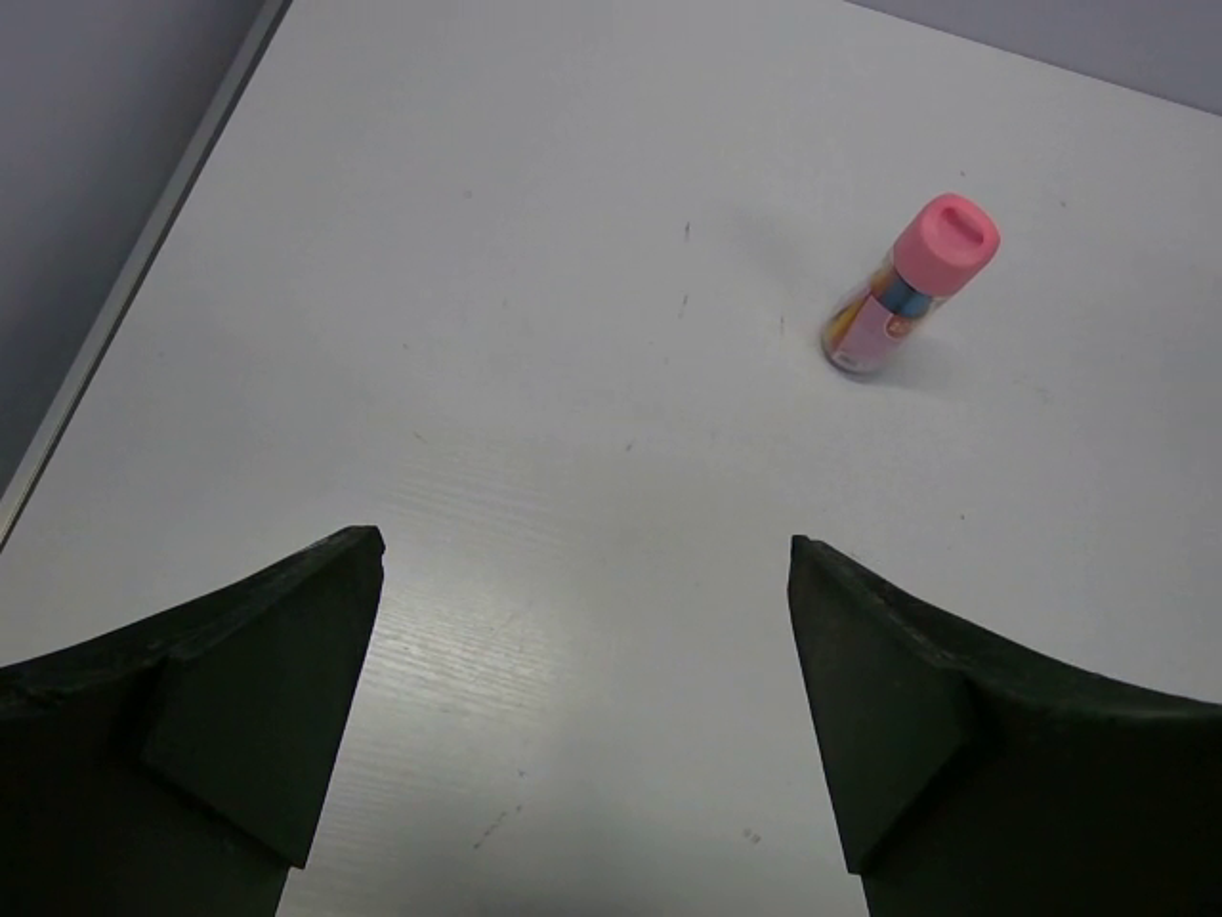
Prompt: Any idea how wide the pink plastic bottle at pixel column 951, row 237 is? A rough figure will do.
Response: roughly 4cm

